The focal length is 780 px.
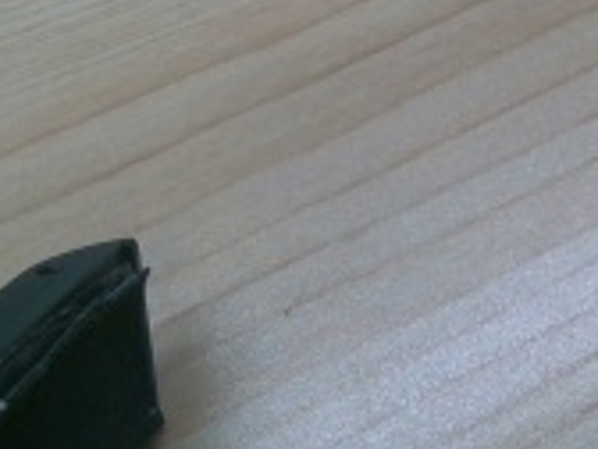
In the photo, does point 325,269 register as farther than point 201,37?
No

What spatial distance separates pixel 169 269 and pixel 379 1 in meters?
0.057

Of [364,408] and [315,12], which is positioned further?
[315,12]

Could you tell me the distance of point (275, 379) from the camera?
0.108m

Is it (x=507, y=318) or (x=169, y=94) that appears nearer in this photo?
(x=507, y=318)

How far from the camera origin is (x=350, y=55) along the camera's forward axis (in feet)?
0.423

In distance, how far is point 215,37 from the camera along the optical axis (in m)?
0.134

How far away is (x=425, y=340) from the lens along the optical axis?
0.349 ft

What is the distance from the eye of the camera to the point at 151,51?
0.135 m

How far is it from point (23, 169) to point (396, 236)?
0.060 metres

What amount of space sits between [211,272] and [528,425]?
0.050 meters

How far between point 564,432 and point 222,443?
1.79 inches

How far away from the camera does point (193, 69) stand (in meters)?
0.132

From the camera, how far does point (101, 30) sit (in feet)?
0.454

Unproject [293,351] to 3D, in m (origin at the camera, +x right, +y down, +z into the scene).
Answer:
(0.000, 0.018, 0.109)

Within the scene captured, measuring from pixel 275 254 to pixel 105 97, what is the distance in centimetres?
4.1

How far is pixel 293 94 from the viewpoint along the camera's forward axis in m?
0.127

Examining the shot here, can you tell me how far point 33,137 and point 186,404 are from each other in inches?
2.03

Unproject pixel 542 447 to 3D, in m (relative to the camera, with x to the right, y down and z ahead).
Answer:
(0.032, 0.029, 0.098)

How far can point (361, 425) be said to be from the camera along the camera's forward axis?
0.103 metres

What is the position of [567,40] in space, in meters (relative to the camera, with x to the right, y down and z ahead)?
(0.045, -0.031, 0.124)
